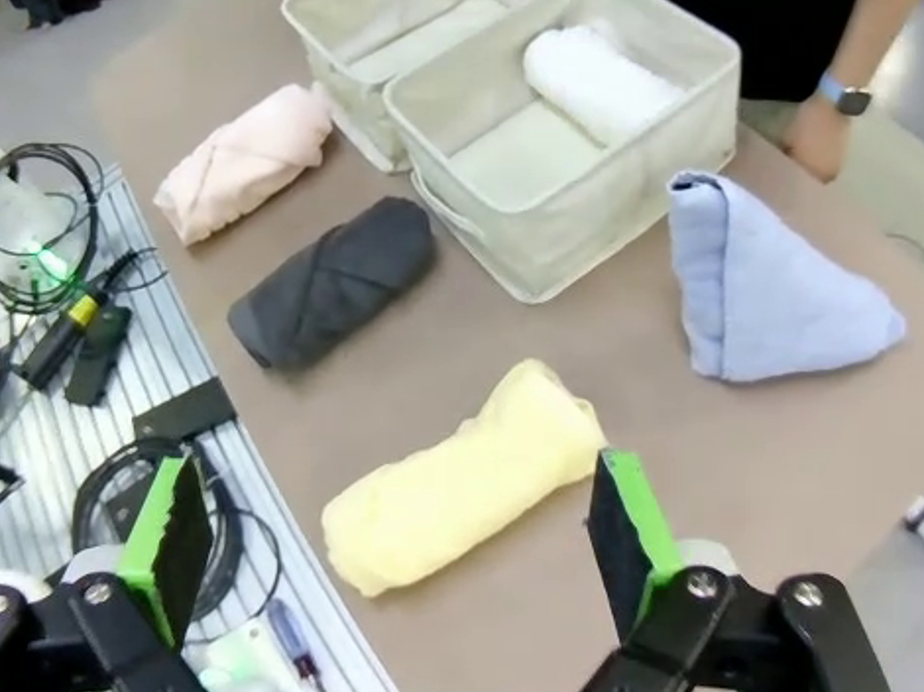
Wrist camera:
the pink roll at 258,154 range from camera: 76.5 centimetres
the white roll at 573,65 or the yellow roll at 411,518 in front: the yellow roll
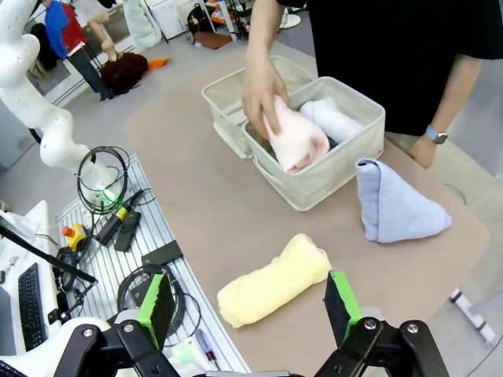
the yellow towel range from camera: 49.8 centimetres
